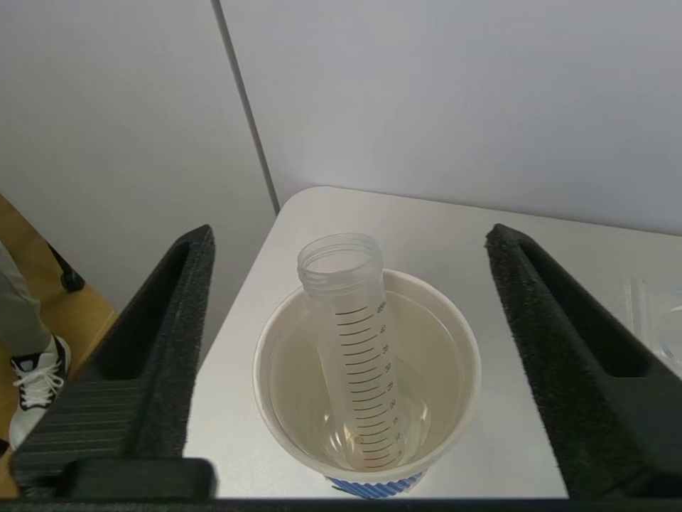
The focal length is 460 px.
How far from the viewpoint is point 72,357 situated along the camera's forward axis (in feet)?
3.79

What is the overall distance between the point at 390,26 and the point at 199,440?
0.831 feet

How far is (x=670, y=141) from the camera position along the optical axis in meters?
0.26

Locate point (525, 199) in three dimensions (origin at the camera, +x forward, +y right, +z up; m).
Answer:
(0.319, 0.125, 0.038)

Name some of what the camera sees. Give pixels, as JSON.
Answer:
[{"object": "empty graduated tube", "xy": [353, 341]}]

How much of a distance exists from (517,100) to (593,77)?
38 millimetres

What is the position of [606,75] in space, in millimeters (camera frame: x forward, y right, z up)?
(238, 134, 91)

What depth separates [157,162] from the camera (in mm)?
430

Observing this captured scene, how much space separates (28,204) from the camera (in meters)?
0.59

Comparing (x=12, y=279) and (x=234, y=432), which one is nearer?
(x=234, y=432)

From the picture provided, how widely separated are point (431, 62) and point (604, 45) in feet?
0.27

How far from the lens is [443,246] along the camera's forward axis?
12.86 inches

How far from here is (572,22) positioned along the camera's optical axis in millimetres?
222

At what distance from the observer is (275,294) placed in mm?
316

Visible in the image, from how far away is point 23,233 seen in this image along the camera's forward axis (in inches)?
57.03

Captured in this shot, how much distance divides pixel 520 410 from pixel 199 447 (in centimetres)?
17.7

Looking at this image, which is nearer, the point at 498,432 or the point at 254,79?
the point at 498,432

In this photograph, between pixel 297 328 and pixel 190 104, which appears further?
pixel 190 104
